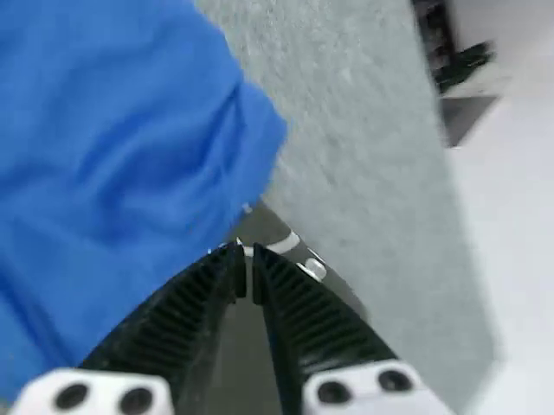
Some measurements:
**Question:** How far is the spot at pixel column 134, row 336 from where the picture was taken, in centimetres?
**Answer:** 9.0 centimetres

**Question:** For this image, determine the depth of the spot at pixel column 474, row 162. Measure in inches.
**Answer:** 32.6 inches

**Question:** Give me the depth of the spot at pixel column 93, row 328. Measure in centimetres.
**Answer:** 23.0 centimetres

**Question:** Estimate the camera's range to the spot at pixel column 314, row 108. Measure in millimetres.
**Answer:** 311 millimetres

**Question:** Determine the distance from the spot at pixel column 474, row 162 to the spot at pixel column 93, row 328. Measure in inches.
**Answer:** 32.0 inches

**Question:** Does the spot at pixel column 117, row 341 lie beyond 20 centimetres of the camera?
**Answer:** No

